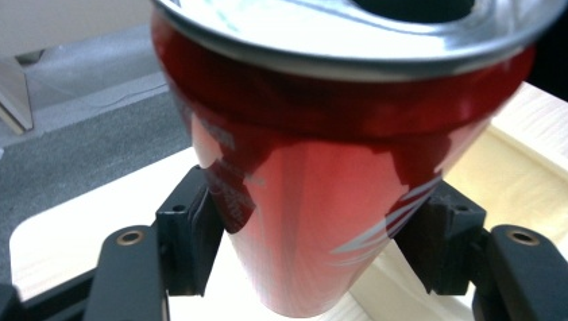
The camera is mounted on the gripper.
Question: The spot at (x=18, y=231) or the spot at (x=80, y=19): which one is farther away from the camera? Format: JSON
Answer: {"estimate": "spot at (x=80, y=19)"}

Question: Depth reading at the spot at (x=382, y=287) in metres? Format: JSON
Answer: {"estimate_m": 0.232}

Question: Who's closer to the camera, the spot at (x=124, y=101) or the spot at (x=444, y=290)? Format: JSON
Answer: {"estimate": "spot at (x=444, y=290)"}

